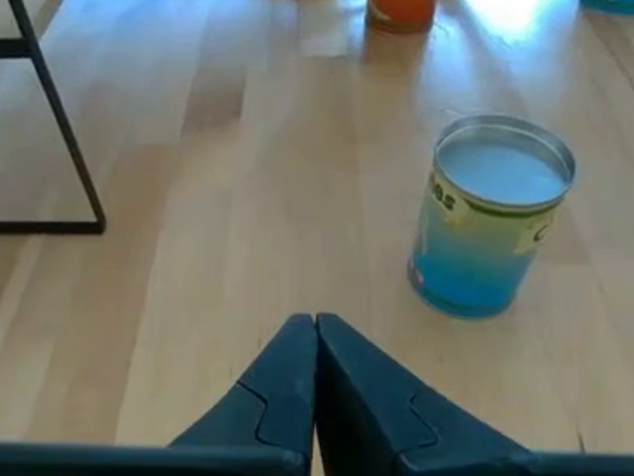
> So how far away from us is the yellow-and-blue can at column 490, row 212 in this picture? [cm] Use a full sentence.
The distance from the camera to the yellow-and-blue can at column 490, row 212 is 27.3 centimetres.
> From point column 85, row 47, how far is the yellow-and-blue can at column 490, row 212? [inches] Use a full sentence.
The actual distance between point column 85, row 47 and the yellow-and-blue can at column 490, row 212 is close to 17.4 inches.
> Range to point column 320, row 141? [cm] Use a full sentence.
The camera is separated from point column 320, row 141 by 44.2 centimetres.
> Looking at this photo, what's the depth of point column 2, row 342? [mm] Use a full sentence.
From the viewpoint of this photo, point column 2, row 342 is 315 millimetres away.
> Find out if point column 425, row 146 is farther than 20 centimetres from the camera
yes
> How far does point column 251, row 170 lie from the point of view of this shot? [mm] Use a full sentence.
Measured from the camera, point column 251, row 170 is 418 millimetres away.
